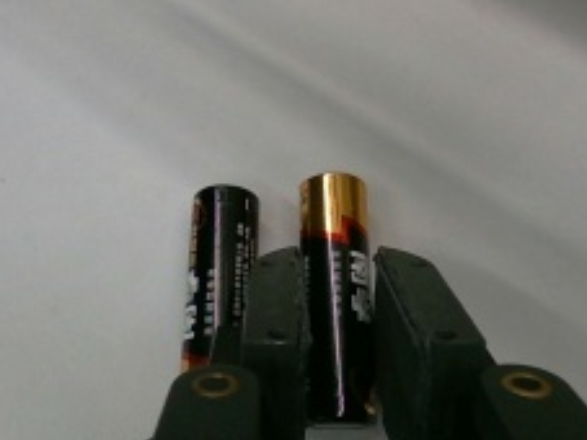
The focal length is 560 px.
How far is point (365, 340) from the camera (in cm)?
9.2
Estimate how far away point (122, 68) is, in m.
0.14
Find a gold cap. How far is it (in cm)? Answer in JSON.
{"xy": [334, 216], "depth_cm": 9.7}
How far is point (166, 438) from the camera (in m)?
0.06
